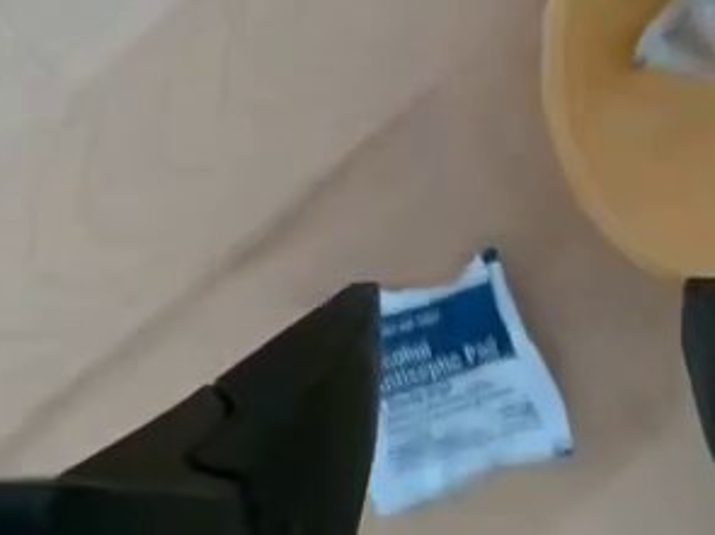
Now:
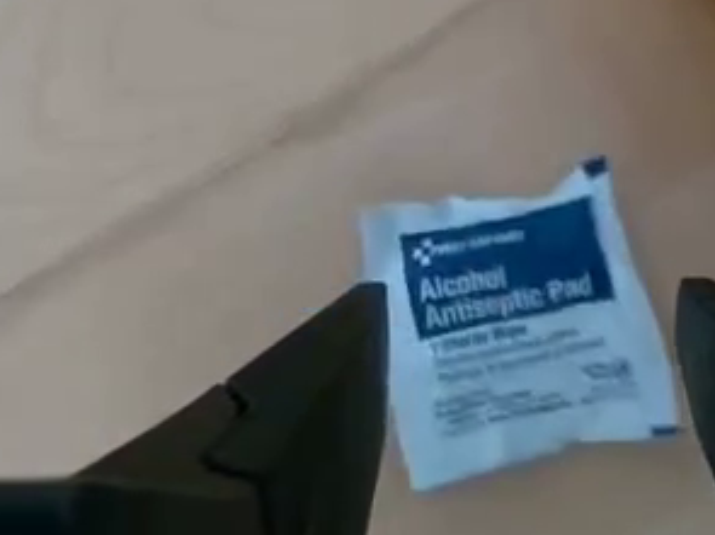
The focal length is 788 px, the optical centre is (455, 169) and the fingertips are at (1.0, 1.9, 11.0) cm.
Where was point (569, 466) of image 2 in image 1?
[491, 486]
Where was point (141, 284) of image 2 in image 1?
[144, 390]
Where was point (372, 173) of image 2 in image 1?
[315, 278]
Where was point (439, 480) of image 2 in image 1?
[396, 506]
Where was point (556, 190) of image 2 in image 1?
[461, 277]
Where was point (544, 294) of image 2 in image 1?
[462, 357]
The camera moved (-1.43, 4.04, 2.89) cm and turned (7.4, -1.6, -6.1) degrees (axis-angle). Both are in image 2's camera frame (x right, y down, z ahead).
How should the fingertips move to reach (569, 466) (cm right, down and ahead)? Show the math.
Same point in image 1: (491, 486)
Lens distortion: small
Corrected for the turn = (491, 486) rotated by (-7.4, 1.6, 6.1) degrees = (474, 615)
Shift in y = 615 - 466 = 149 px
Pixels from centre = 615 - 169 = 446 px
Depth = (focal length × move down - pixels from centre × move ahead) / shift = (788 × 4.04 - 446 × 2.89) / 149 = (3183.52 - 1288.94) / 149 = 1894.58 / 149 = 12.7 cm
Right of the camera = (x - centre x) × depth / focal length = (569 - 455) × 12.7 / 788 = 1.8 cm
Down from the camera = (y - centre y) × depth / focal length = (466 - 169) × 12.7 / 788 = 4.8 cm
From the fingertips = (right, down, depth) - fingertips = (1.8, 4.8, 12.7) - (1.0, 1.9, 11.0) = (0.8, 2.9, 1.7) cm
Would the fingertips close on that exact spot? no
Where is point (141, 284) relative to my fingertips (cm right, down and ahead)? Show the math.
Same point in image 1: (144, 390)
Lens distortion: small
Corrected for the turn = (144, 390) rotated by (-7.4, 1.6, 6.1) degrees = (129, 466)
Shift in y = 466 - 284 = 182 px
Pixels from centre = 466 - 169 = 297 px
Depth = (focal length × move down - pixels from centre × move ahead) / shift = (788 × 4.04 - 297 × 2.89) / 182 = (3183.52 - 858.33) / 182 = 2325.19 / 182 = 12.8 cm
Right of the camera = (x - centre x) × depth / focal length = (141 - 455) × 12.8 / 788 = -5.1 cm
Down from the camera = (y - centre y) × depth / focal length = (284 - 169) × 12.8 / 788 = 1.9 cm
From the fingertips = (right, down, depth) - fingertips = (-5.1, 1.9, 12.8) - (1.0, 1.9, 11.0) = (-6.1, 0.0, 1.8) cm
Would the fingertips close on that exact spot? no
